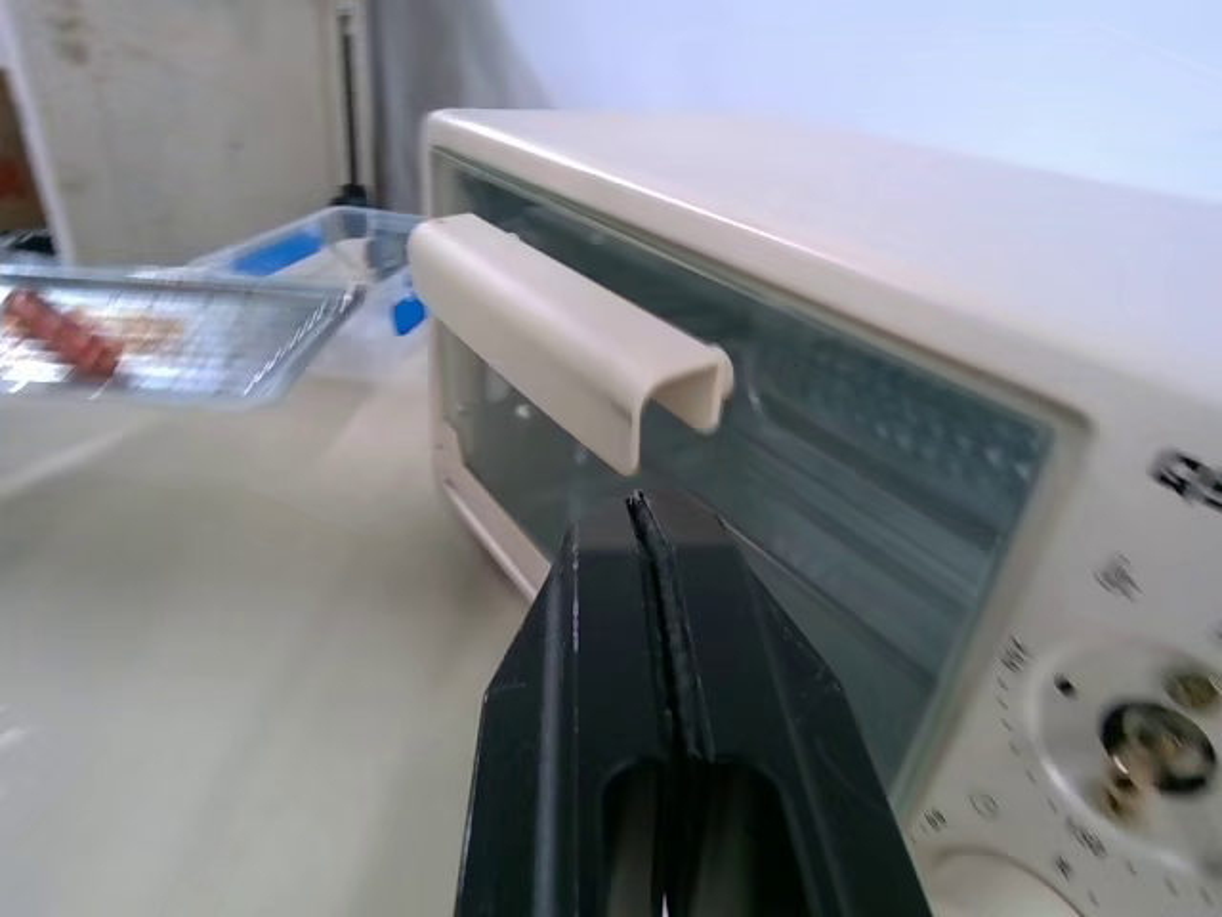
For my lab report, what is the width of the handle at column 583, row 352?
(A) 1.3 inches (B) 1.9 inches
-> A
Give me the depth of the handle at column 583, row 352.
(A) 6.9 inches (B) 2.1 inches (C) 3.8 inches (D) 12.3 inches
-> A
